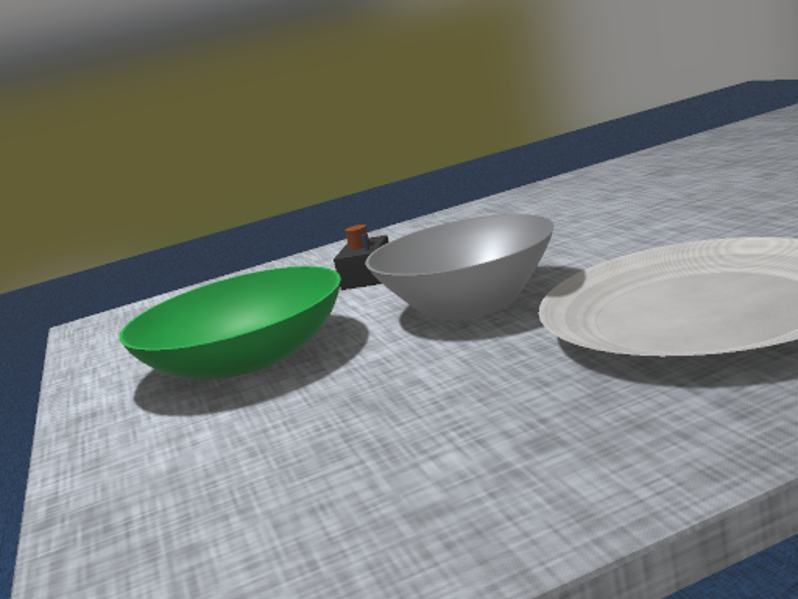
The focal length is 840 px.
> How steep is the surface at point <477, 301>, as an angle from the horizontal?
51 degrees
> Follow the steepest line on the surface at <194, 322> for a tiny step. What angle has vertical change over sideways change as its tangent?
48 degrees
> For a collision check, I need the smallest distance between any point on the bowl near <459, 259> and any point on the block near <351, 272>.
6.5 cm
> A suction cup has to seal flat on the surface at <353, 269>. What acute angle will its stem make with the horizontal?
0 degrees
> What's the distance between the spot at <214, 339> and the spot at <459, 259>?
24.0 cm
